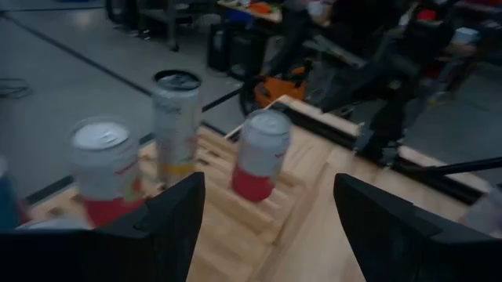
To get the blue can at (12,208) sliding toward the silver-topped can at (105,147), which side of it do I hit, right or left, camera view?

Left.

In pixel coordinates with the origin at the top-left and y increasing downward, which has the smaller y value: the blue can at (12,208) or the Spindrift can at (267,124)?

The Spindrift can.

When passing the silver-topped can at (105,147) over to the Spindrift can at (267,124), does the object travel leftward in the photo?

No.

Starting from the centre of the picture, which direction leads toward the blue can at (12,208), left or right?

Left.

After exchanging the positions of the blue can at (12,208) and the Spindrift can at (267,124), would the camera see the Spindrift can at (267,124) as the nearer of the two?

Yes.

